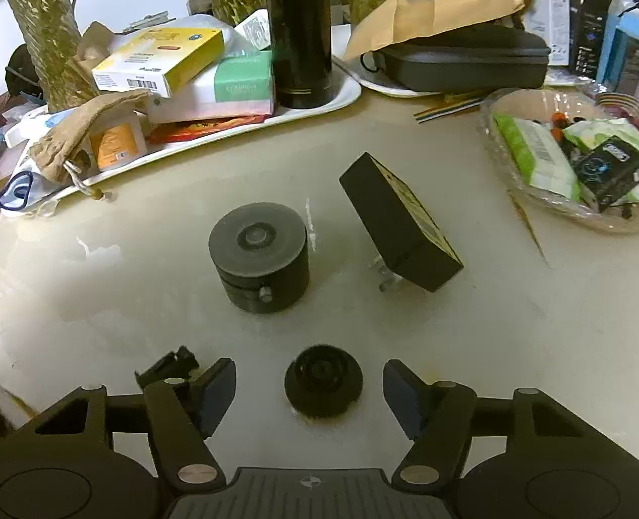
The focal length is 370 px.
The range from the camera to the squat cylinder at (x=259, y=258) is 21.1 cm.
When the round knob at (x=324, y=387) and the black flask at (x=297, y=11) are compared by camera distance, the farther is the black flask.
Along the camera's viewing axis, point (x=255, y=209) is 23.6 cm out.
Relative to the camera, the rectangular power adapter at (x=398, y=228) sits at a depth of 20.4 cm.
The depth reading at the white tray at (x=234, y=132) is 34.3 cm.
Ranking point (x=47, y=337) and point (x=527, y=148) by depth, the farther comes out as point (x=527, y=148).
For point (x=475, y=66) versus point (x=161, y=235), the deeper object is point (x=475, y=66).
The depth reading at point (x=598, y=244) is 25.5 cm.
